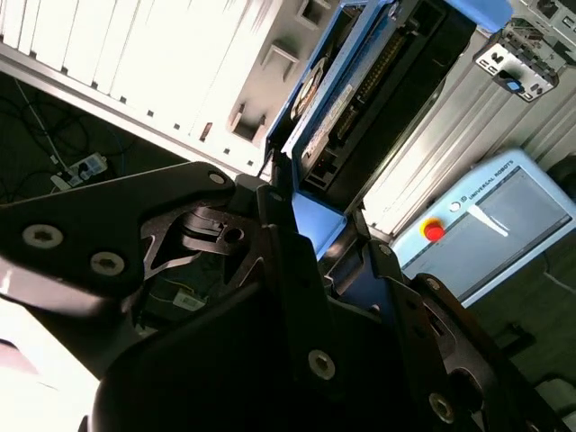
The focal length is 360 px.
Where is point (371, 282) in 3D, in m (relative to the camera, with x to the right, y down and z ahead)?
(0.027, 0.021, 0.112)

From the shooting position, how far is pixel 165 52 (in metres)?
0.465

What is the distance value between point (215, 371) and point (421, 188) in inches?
22.61

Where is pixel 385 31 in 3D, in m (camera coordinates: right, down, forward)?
(0.033, -0.061, 0.119)

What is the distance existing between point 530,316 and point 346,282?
2261 mm

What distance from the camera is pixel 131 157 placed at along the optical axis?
1.394m

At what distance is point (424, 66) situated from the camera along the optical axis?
0.116 m

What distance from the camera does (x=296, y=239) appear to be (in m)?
0.096

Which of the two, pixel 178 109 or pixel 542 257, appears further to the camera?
pixel 542 257

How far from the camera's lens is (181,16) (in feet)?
1.454

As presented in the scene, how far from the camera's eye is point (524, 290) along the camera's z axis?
1803 millimetres

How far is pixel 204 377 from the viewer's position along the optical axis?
2.38 inches

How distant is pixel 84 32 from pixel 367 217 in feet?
1.600

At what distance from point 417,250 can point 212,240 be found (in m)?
0.553

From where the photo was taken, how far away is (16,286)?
61mm

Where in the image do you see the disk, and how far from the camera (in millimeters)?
(356, 99), 123 millimeters

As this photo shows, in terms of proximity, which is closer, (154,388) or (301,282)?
(154,388)

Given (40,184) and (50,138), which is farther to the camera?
(40,184)
